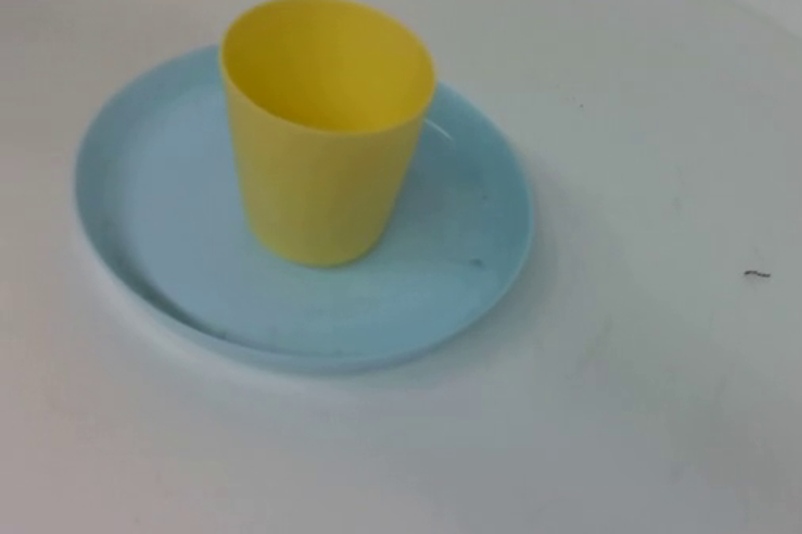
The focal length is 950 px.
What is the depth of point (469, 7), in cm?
55.6
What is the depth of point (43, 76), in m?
0.45
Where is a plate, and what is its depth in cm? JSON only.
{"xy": [160, 213], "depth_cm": 40.7}
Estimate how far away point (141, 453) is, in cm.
34.1
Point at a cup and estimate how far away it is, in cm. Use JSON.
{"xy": [328, 81], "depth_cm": 40.6}
